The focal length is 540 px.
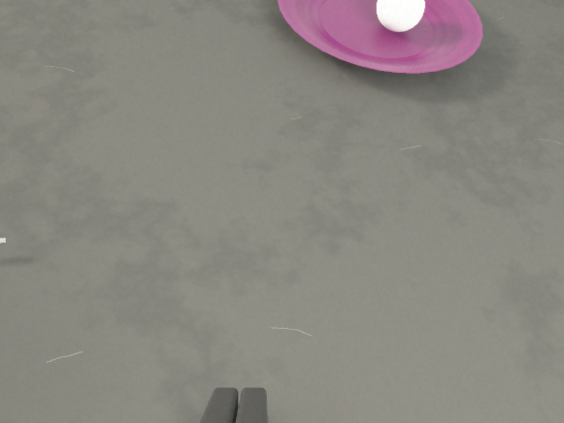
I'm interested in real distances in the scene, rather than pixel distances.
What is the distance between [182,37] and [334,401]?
0.33 m

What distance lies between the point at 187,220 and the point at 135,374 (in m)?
0.10

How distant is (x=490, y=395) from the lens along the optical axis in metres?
0.29

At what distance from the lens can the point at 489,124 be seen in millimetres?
440

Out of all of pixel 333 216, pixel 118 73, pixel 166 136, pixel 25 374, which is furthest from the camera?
pixel 118 73

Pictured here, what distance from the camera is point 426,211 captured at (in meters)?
0.37

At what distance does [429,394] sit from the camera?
29.0 cm

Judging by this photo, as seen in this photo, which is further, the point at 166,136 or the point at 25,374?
the point at 166,136

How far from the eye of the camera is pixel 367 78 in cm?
46.0

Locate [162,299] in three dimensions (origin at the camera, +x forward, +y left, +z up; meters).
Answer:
(0.308, 0.068, -0.050)

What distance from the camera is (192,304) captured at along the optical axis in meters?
0.31

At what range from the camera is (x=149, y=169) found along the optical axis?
368 mm

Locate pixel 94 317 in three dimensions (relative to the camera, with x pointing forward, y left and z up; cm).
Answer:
(29.7, 10.3, -5.8)

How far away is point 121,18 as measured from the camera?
0.47 metres

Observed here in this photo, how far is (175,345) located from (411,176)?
0.681ft

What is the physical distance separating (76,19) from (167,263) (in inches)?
10.34

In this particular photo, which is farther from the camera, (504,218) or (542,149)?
(542,149)
